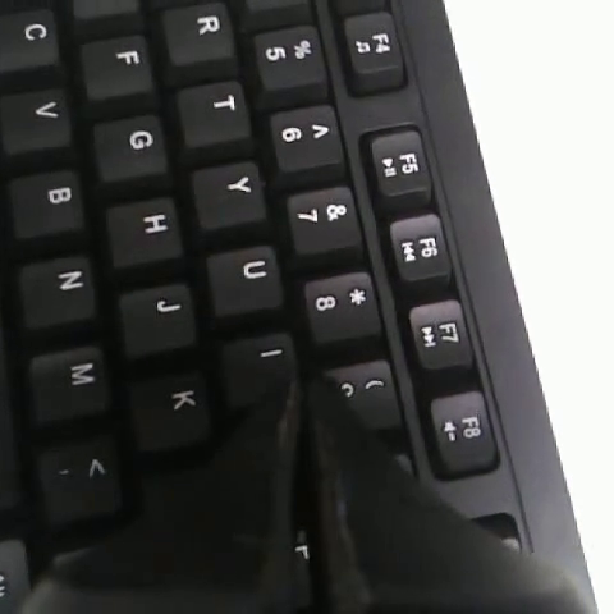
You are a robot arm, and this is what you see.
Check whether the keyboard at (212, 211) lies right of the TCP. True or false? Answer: False
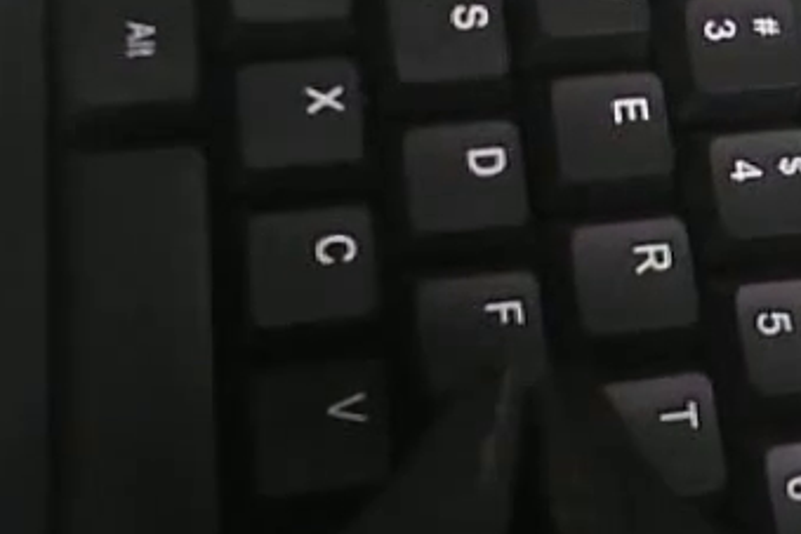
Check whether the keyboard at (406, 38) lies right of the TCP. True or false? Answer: False
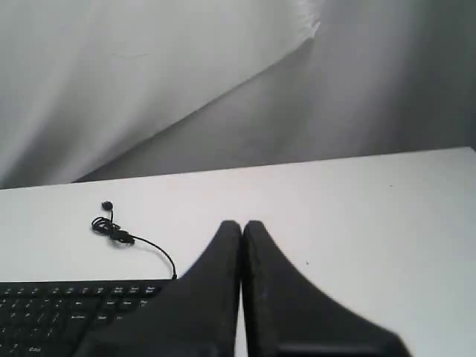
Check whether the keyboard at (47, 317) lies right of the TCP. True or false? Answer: False
